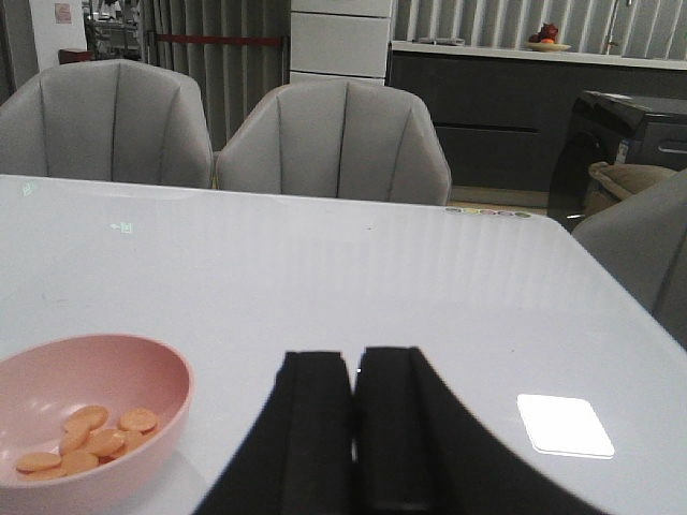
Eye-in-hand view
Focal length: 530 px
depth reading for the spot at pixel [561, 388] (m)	0.444
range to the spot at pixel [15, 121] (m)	1.086
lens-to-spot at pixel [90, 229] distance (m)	0.701
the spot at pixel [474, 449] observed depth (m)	0.080
